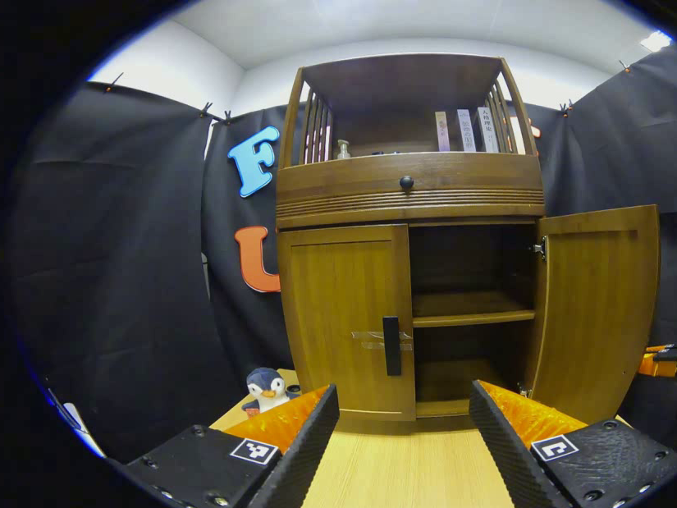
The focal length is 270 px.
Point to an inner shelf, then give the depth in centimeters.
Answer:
[473,311], 50.7 centimeters

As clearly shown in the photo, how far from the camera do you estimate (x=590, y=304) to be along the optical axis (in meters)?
0.242

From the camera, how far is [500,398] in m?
0.097

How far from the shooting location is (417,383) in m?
0.659

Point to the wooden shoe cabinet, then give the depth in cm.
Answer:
(411, 188), 46.5 cm

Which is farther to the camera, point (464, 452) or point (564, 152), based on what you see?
point (564, 152)

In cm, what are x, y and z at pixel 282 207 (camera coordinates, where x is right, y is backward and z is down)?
(-12.2, -54.4, -11.1)

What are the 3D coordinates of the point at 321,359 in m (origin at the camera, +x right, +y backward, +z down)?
(-0.049, -0.541, 0.259)

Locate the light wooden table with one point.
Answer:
[411, 483]

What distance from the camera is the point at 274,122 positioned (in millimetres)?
1062

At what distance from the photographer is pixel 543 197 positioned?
0.383 metres

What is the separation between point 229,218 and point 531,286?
44.15 inches

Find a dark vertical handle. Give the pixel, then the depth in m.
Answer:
(393, 345), 0.465 m

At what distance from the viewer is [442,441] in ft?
1.434

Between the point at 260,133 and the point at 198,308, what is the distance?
2.903ft

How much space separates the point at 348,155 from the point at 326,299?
0.585 m

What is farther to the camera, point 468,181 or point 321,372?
point 321,372

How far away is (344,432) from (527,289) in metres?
0.633

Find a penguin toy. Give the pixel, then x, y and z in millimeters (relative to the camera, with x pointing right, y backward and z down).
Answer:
(265, 388), at (-203, -555, 361)

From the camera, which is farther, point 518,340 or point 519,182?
point 518,340

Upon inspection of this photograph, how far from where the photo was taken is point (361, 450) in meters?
0.470

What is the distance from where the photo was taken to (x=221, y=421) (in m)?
0.589
